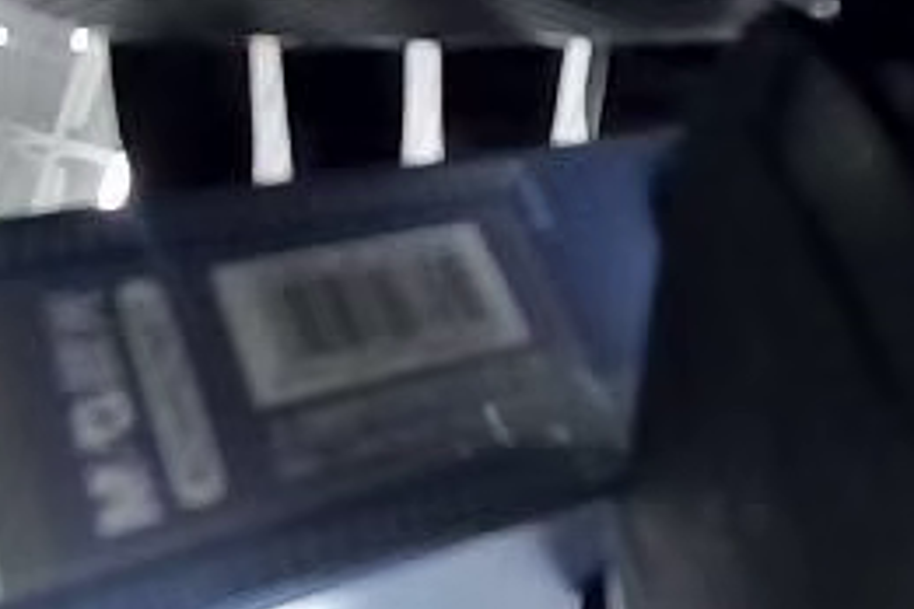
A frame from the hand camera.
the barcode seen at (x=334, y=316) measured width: 12 millimeters
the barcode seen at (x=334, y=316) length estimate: 23 millimeters
